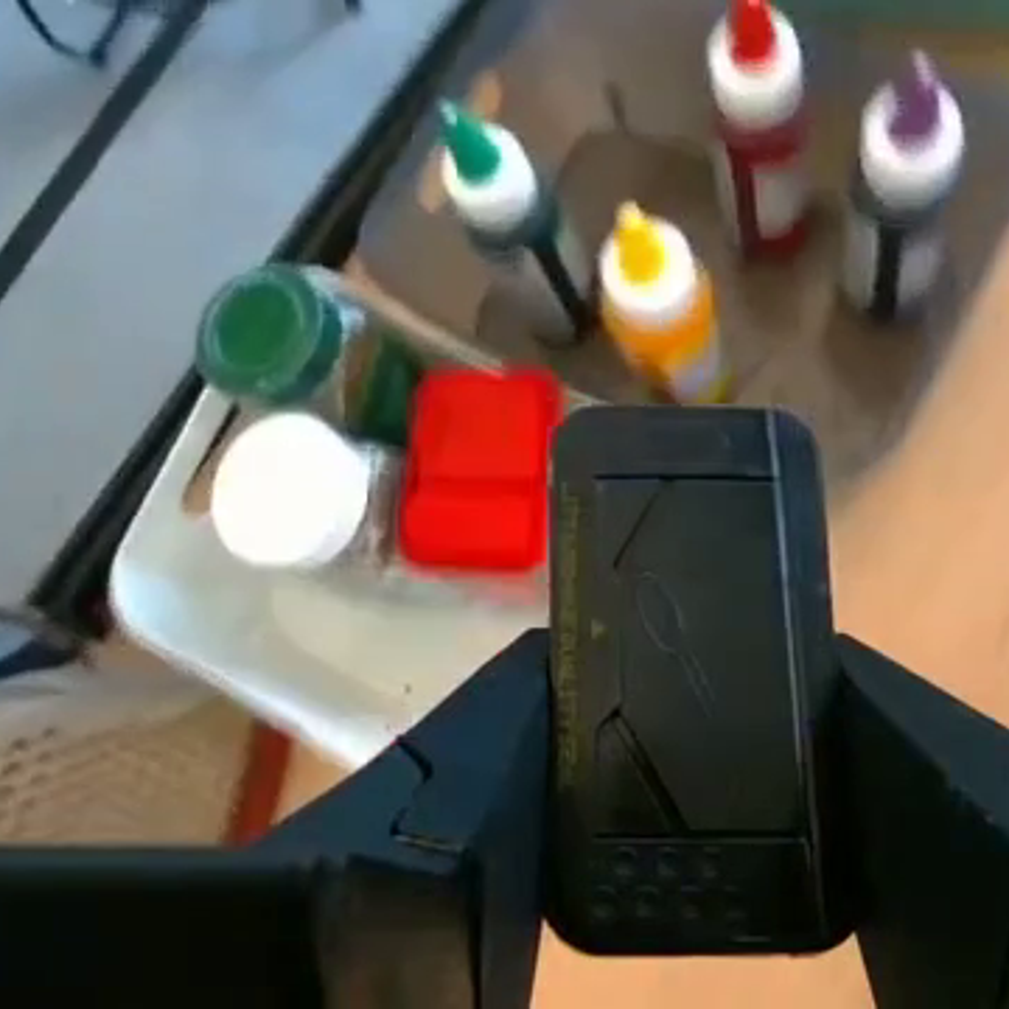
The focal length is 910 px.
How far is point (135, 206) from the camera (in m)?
1.532
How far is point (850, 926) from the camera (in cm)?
8.5
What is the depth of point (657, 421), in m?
0.099
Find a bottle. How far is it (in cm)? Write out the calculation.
Position in the image: (755, 54)
Edge pixels: (718, 131), (805, 125)
Apparent size = √((805 - 718)² + (131 - 125)²) = 87 px
Real size ≈ 2.7 cm
Depth = focal length · real size / apparent size = 910 · 2.7 / 87 = 28.2 cm
